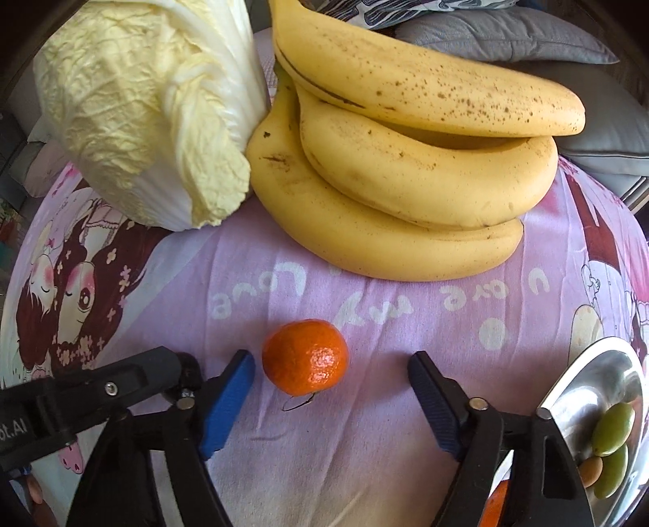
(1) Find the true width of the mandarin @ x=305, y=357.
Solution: roughly 36 mm
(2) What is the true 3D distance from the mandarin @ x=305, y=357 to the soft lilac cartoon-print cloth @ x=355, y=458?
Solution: roughly 61 mm
